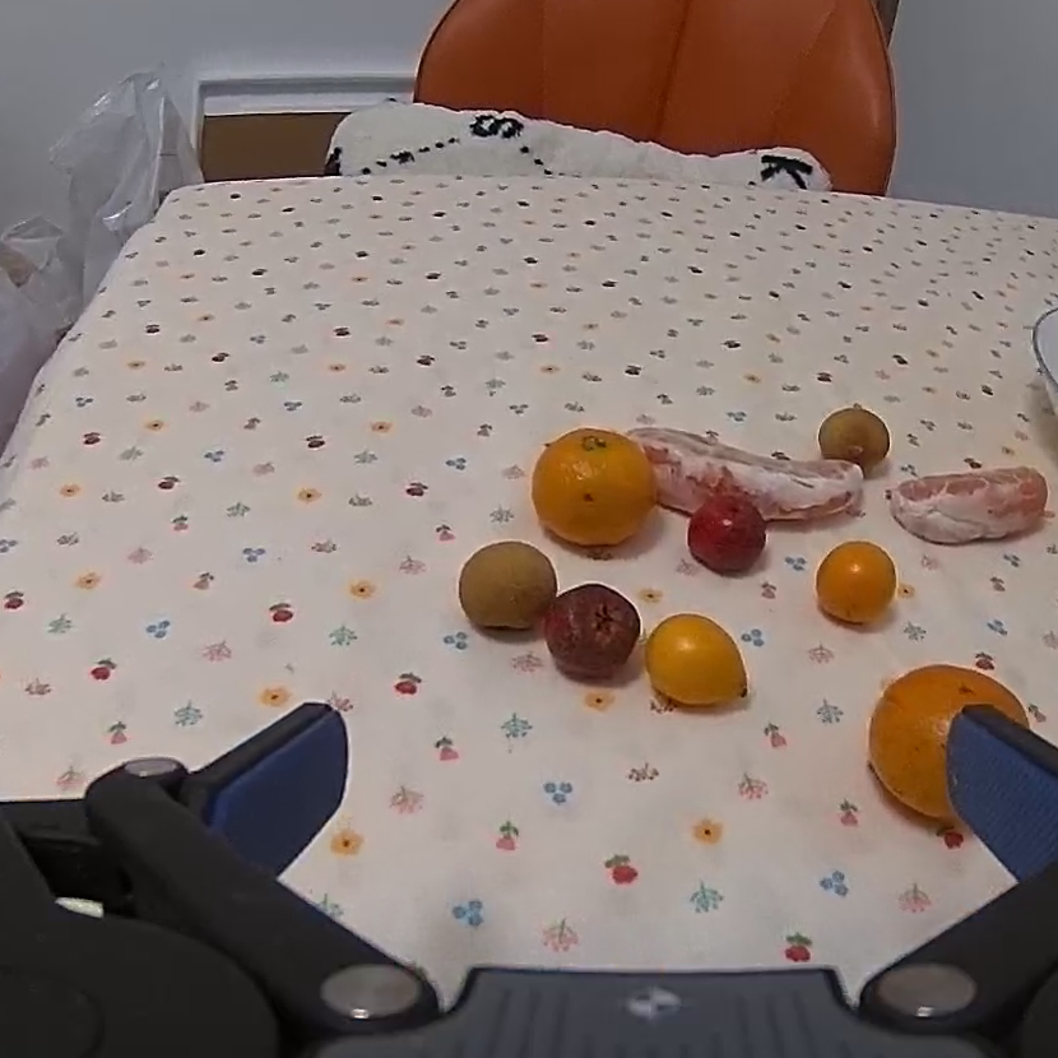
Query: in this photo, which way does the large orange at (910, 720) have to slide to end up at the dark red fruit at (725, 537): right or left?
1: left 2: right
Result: 1
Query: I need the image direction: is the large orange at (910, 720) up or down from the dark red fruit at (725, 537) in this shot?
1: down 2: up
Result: 1
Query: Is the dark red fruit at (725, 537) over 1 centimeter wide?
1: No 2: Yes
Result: 2
